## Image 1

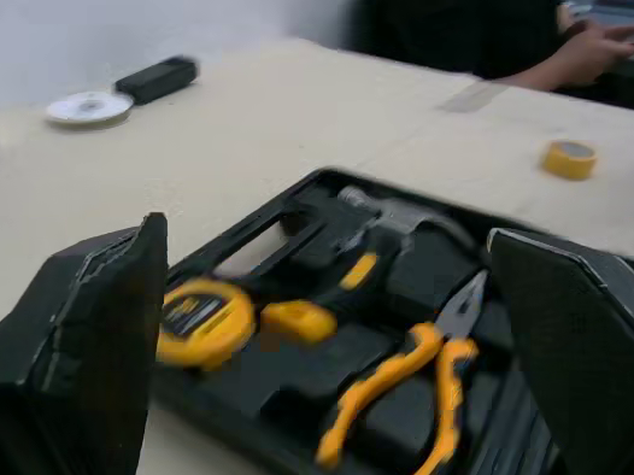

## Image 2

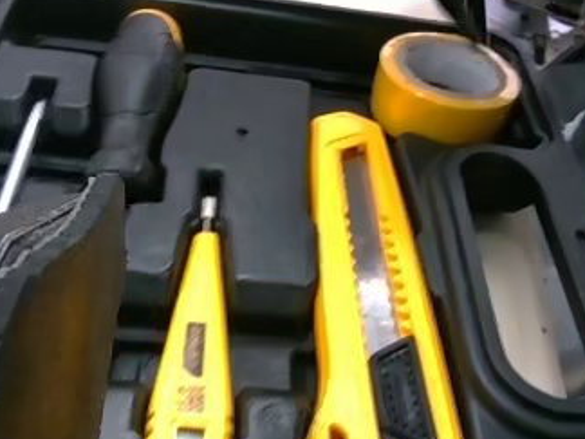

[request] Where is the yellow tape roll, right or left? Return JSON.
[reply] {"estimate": "right"}
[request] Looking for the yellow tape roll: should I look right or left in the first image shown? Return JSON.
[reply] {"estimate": "right"}
